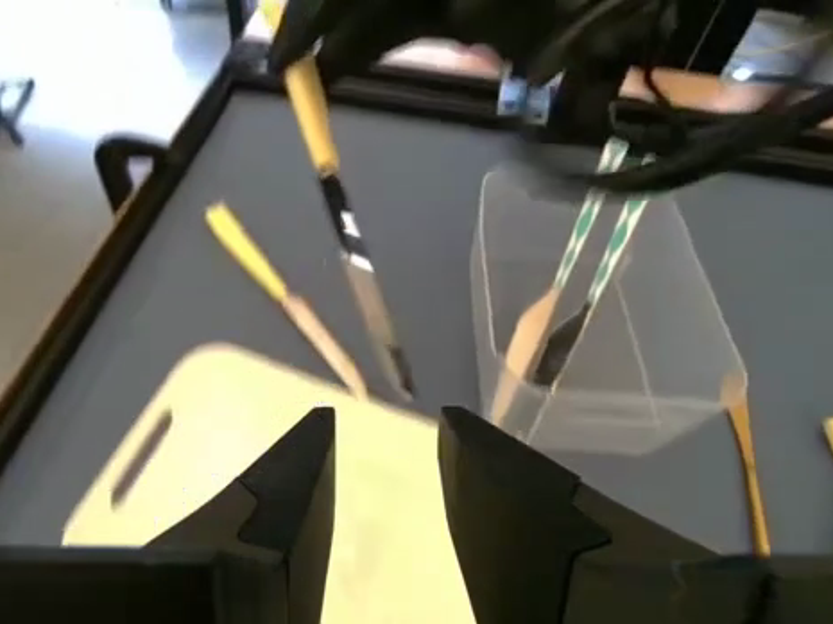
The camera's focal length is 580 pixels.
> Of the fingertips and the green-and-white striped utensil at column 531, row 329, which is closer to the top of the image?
the green-and-white striped utensil at column 531, row 329
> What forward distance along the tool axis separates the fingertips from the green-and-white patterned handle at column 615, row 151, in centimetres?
approx. 34.1 centimetres
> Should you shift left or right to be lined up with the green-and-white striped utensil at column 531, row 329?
right
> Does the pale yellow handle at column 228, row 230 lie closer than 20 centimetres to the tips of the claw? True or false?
false
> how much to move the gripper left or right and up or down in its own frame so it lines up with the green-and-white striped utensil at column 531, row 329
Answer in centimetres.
12.6 centimetres to the right; 8.0 centimetres down
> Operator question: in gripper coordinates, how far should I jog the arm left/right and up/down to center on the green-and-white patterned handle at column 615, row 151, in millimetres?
195 millimetres to the right; 34 millimetres up
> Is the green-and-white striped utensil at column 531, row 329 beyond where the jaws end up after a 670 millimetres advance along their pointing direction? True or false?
false
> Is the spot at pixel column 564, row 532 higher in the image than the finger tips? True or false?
false
